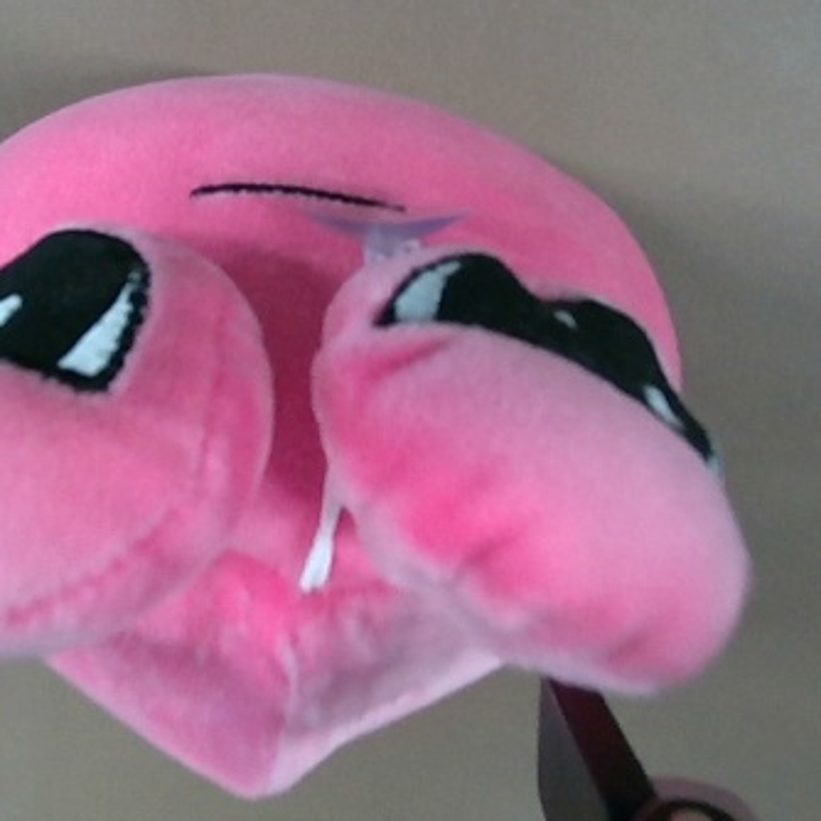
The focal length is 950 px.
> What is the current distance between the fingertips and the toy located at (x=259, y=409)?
7.4 cm
